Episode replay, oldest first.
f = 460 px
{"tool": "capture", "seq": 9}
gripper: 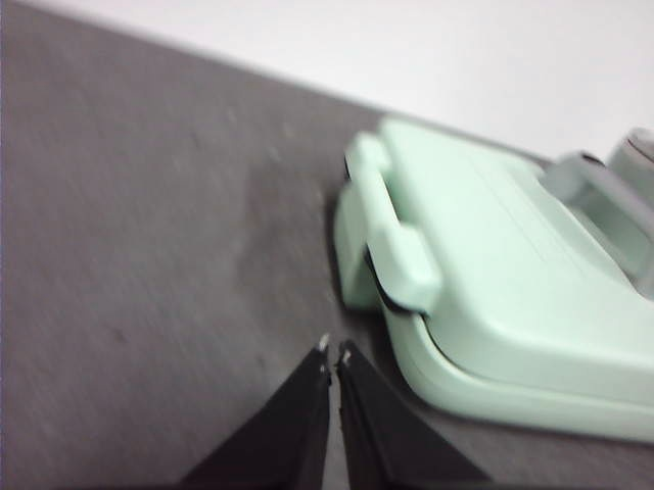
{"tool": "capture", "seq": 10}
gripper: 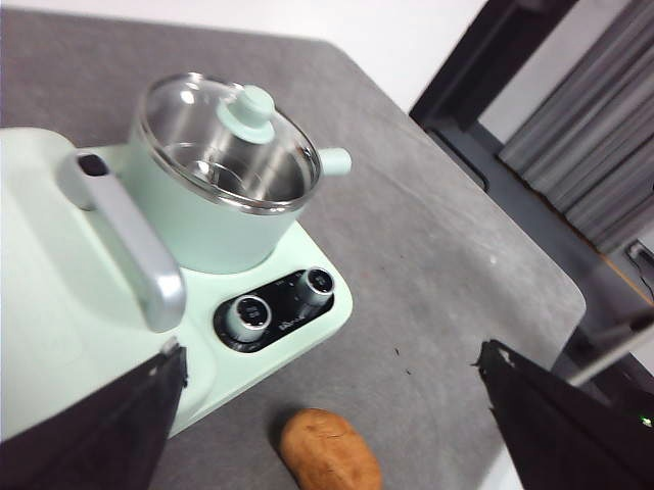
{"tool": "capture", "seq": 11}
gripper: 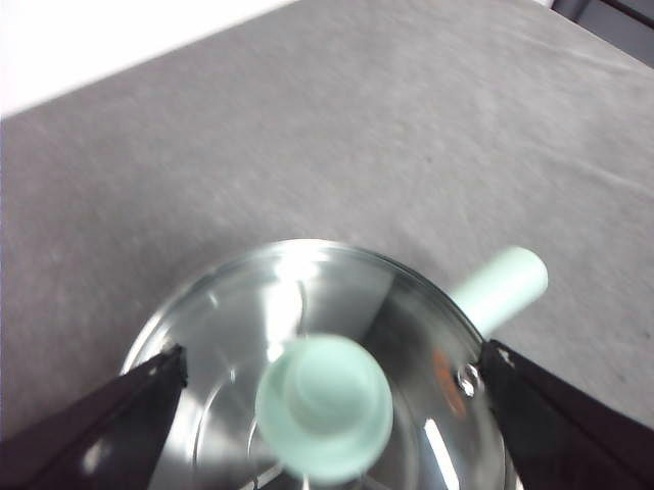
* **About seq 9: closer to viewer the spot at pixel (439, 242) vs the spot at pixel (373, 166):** The spot at pixel (439, 242).
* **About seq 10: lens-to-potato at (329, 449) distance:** 37.2 centimeters.
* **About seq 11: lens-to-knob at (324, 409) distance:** 14.6 centimeters.
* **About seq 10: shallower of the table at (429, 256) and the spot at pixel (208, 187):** The spot at pixel (208, 187).
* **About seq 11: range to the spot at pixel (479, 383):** 19.1 centimeters.
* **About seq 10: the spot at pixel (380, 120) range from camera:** 92.7 centimeters.
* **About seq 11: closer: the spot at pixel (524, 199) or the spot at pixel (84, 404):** The spot at pixel (84, 404).
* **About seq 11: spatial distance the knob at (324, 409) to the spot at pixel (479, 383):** 7.7 centimeters.
